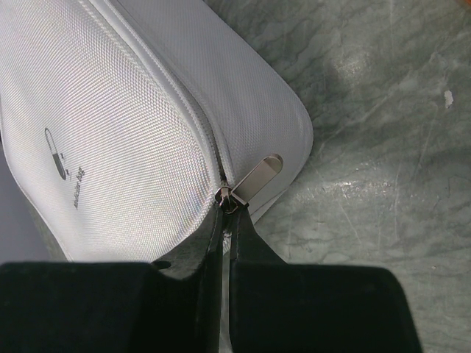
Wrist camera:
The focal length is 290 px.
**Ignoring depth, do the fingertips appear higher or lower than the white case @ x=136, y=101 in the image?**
Lower

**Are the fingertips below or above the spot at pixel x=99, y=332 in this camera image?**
Above

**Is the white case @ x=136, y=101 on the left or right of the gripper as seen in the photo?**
Left

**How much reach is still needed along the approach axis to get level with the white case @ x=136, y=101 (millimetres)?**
30 millimetres

